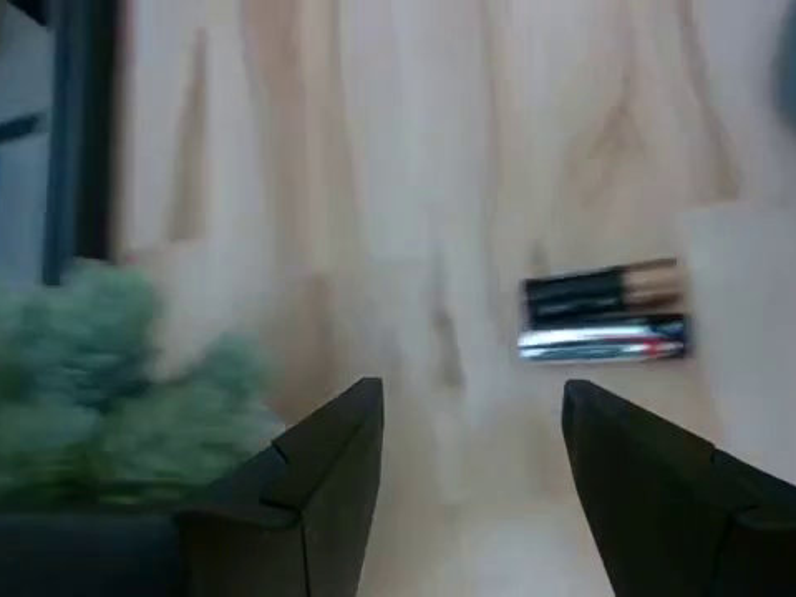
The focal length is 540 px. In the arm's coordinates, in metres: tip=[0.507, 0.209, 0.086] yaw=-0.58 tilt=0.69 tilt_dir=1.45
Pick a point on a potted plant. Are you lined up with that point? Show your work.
Potted plant: at (20, 382)
Spot straight below the gripper: (529, 415)
Error right in the image: about -0.119 m
Error up in the image: about 0.006 m
Image right, in the arm's axes = (cos(yaw), sin(yaw)) = (cos(-0.58), sin(-0.58)) = (0.836, -0.548)
Image up, in the arm's axes = (-sin(yaw), cos(yaw)) = (0.548, 0.836)
Move = error right * image right + error up * image up = -0.119 * (0.836, -0.548) + 0.006 * (0.548, 0.836) = (-0.096, 0.070) m
New position = tip + move = (0.507, 0.209) + (-0.096, 0.070) = (0.411, 0.279) m
Length of the move = sqrt((-0.096)^2 + 0.070^2) = 0.119 m
Lined up (within 0.02 m)? 0.119 >= 0.02, so no
